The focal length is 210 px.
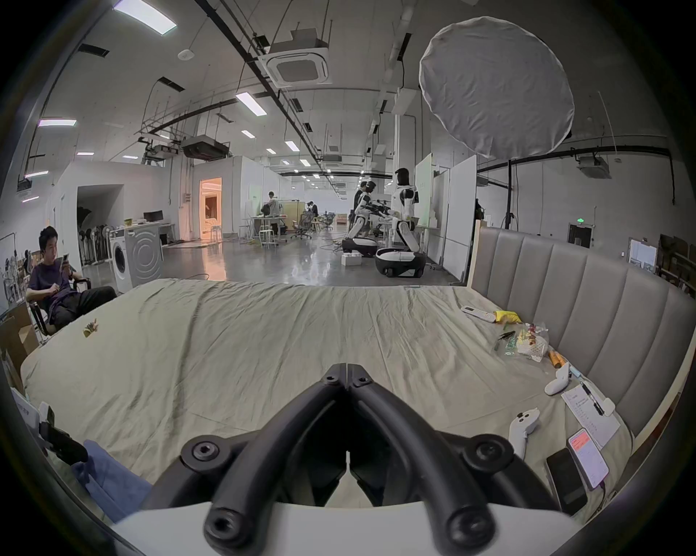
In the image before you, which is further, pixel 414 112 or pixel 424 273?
pixel 414 112

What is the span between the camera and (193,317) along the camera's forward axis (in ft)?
1.973

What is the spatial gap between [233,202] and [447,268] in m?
6.700

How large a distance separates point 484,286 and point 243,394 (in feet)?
3.507

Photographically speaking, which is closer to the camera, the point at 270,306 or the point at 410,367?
the point at 410,367

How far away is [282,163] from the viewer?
6.766 m

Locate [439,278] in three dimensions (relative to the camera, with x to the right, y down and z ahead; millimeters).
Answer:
(1378, -3, 2906)

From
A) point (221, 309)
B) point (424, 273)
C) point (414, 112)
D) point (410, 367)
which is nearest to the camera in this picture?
point (410, 367)

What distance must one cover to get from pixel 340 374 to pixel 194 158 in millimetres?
8365

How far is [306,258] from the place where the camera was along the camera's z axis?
398.8 centimetres

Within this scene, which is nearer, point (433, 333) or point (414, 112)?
point (433, 333)

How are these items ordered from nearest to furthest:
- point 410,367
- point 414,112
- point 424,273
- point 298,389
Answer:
1. point 298,389
2. point 410,367
3. point 424,273
4. point 414,112

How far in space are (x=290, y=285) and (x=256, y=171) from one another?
7.480m

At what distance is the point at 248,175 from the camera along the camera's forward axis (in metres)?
6.157

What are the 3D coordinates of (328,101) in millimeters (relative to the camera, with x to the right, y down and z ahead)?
(-637, -5639, 4952)

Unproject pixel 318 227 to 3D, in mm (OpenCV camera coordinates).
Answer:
(-1012, -1765, 6900)

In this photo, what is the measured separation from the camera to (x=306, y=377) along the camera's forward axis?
1.376 ft

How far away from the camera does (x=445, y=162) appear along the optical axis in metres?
5.467

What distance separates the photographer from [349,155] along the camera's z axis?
688.6 cm

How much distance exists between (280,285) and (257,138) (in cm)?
779.2

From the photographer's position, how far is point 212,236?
19.331 feet

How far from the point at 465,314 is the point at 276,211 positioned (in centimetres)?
621.7

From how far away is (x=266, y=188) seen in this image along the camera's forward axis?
6.735 metres
